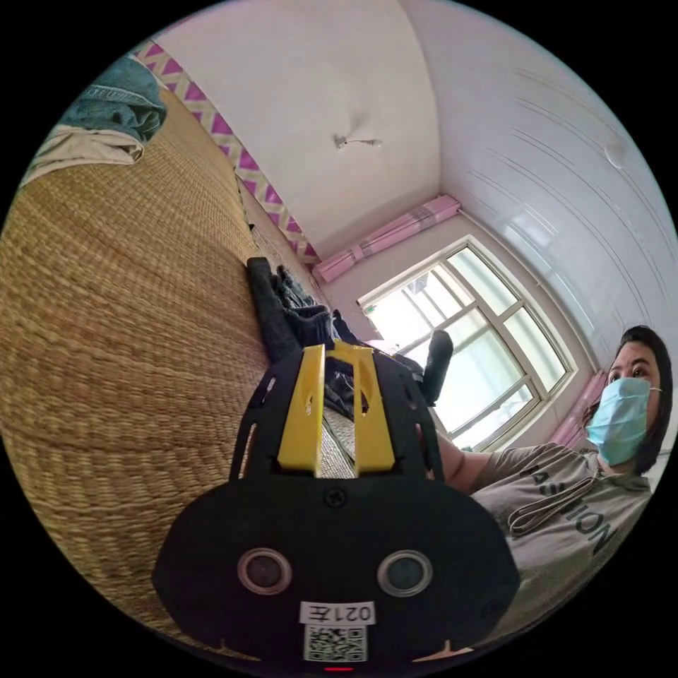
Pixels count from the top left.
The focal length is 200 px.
range delta the surface at 450,189 minus the surface at 272,184 (centimeters): 80
the surface at 183,215-to-surface at 467,222 depth gap (centimeters): 224
the surface at 204,270 distance from viewpoint (centimeters): 23
straight-line distance the surface at 468,229 to the surface at 272,184 (centimeters): 286
the surface at 426,287 ↔ the surface at 204,270 distance (centimeters): 286
the surface at 468,229 observed depth (centimeters): 243
the surface at 426,287 distance to camera (centimeters): 262
